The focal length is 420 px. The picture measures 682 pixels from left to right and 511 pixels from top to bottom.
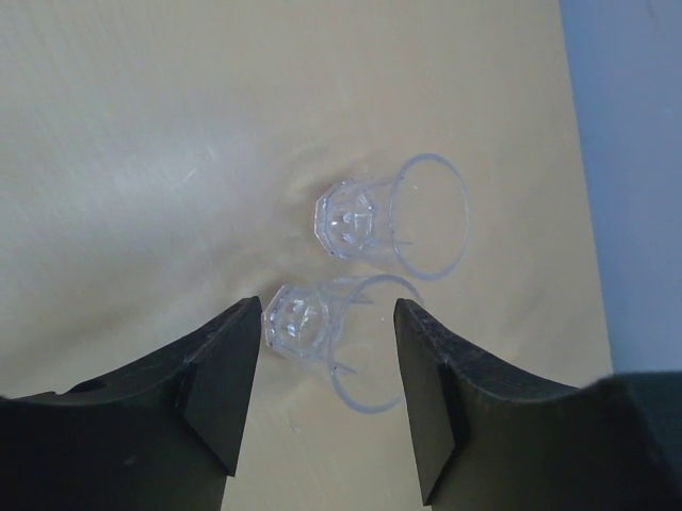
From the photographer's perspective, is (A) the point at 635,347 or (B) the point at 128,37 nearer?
(B) the point at 128,37

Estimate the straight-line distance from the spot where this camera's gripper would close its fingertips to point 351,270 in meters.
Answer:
0.118

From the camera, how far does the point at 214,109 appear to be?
0.204m

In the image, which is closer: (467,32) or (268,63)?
(268,63)

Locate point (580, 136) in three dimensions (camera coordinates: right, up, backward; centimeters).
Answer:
(28.3, 14.9, -49.5)

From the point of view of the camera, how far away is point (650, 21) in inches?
16.37

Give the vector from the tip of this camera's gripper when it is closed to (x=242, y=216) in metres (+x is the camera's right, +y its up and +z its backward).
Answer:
(-0.047, 0.040, -0.067)

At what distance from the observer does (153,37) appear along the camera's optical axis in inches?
7.28

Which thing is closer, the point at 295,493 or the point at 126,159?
the point at 126,159

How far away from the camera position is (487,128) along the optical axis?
0.359 metres

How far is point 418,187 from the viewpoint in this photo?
0.304 metres

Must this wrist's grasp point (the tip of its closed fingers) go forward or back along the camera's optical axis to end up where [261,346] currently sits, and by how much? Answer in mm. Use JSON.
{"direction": "forward", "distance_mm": 78}

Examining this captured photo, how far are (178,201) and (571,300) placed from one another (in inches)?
17.92

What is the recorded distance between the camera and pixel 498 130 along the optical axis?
36.9 centimetres

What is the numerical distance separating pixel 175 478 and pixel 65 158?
146 mm

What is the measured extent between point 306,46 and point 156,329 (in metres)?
0.174

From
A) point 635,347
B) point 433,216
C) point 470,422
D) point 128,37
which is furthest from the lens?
point 635,347

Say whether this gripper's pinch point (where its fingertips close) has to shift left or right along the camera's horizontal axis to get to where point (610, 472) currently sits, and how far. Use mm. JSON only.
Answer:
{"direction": "right", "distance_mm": 30}

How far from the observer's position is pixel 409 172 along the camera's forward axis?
0.297 metres

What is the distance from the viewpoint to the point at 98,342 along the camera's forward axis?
177mm

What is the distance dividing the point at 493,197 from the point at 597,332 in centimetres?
30.6

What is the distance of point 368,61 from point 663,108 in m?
0.369

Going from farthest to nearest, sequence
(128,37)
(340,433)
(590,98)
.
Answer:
(590,98), (340,433), (128,37)

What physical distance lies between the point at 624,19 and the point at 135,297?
0.525 meters

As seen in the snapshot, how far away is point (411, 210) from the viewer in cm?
30.1

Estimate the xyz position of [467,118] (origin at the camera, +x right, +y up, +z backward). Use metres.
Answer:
(0.101, 0.117, -0.339)

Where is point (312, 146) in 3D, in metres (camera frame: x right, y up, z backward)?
(-0.018, 0.067, -0.243)
